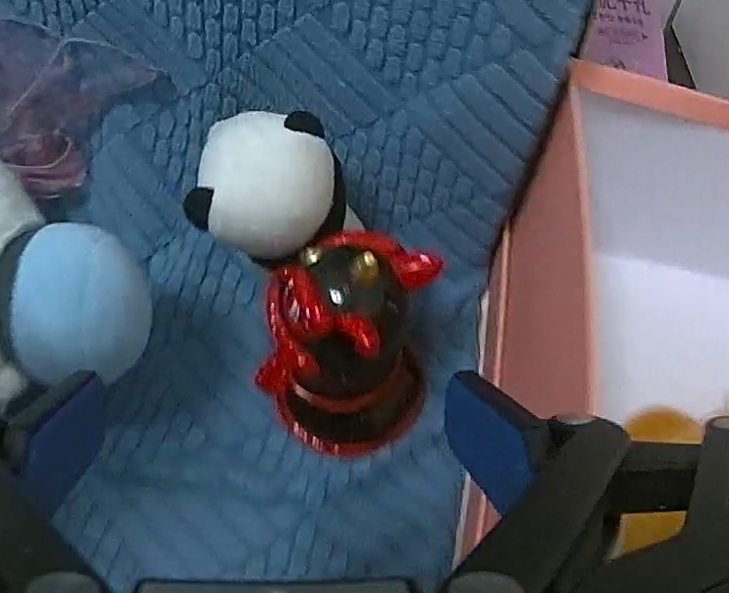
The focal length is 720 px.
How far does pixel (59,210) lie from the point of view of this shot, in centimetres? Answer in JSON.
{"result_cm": 35.0}
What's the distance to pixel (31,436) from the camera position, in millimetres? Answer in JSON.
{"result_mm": 93}
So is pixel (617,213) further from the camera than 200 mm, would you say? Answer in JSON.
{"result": true}
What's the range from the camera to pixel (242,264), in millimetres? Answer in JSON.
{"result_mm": 355}
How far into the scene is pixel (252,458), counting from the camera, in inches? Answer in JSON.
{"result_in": 12.0}
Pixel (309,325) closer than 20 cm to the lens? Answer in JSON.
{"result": false}
